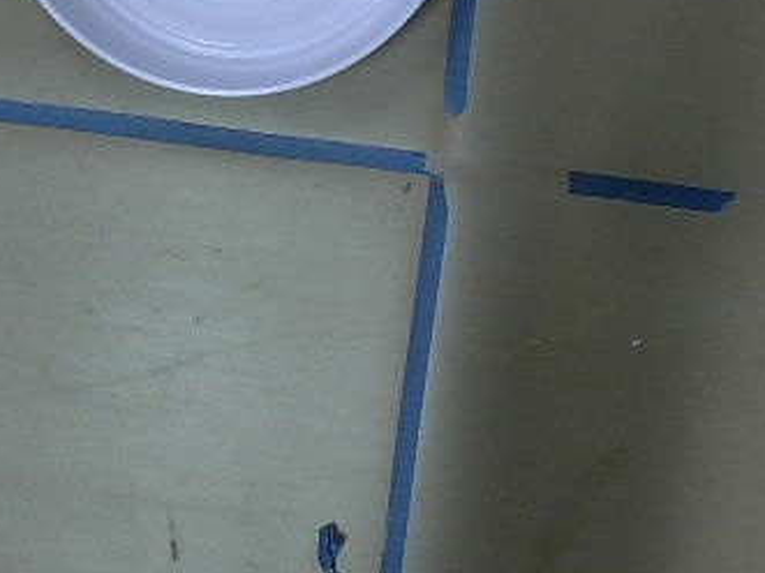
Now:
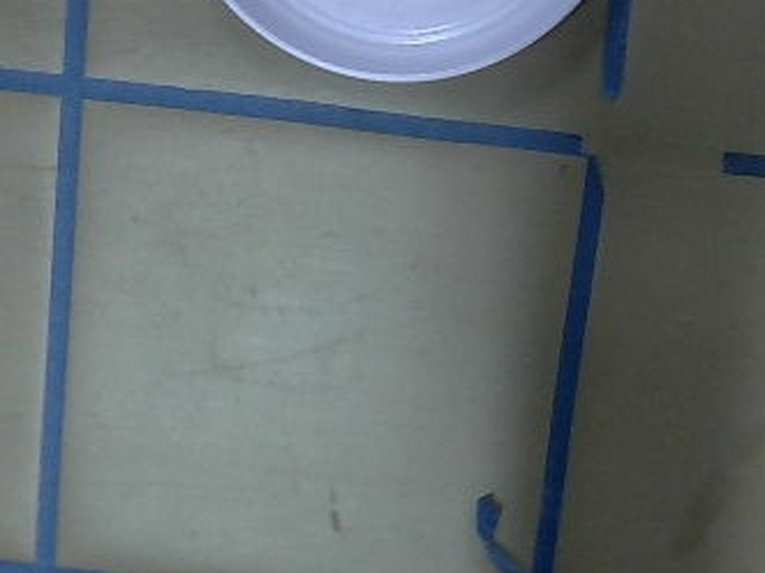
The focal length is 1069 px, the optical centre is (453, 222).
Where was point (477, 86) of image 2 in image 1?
[317, 102]
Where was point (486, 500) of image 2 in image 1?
[328, 529]
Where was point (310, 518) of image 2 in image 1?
[149, 546]
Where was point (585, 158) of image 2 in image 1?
[429, 176]
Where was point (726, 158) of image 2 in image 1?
[572, 177]
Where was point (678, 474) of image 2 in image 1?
[528, 504]
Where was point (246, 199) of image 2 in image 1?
[81, 216]
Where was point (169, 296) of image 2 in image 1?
[3, 315]
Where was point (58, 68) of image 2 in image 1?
out of view
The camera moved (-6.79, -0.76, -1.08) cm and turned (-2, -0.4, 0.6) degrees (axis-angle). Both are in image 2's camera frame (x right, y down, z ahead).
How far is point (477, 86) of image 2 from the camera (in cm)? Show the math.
Same point in image 1: (317, 102)
Lens distortion: small
Without the rotation = (317, 102) rotated by (2, 0.4, -0.6) degrees = (323, 66)
Shift in x = 323 − 477 = -154 px
Pixels from centre = 323 − 453 = -130 px
Depth = (focal length × move right − pixels from centre × move ahead) / shift = (1069 × (-6.79) − (-130) × (-1.08)) / (-154) = (-7258.51 − 140.4) / (-154) = -7398.91 / (-154) = 48.0 cm
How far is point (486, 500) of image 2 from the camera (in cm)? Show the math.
Same point in image 1: (328, 529)
Lens distortion: small
Without the rotation = (328, 529) rotated by (2, 0.4, -0.6) degrees = (340, 490)
Shift in x = 340 − 486 = -146 px
Pixels from centre = 340 − 453 = -113 px
Depth = (focal length × move right − pixels from centre × move ahead) / shift = (1069 × (-6.79) − (-113) × (-1.08)) / (-146) = (-7258.51 − 122.04) / (-146) = -7380.55 / (-146) = 50.6 cm
